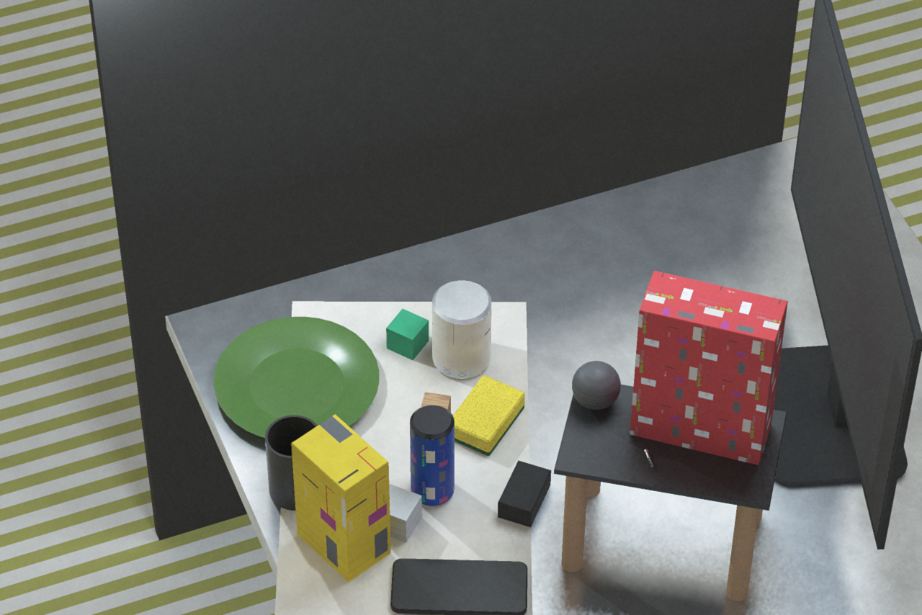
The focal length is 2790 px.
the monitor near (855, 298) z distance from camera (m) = 3.2
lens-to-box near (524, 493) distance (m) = 3.4
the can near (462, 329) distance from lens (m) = 3.4
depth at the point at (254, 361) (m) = 3.5
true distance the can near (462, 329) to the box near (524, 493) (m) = 0.2
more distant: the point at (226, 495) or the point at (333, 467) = point at (226, 495)
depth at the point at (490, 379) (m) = 3.5
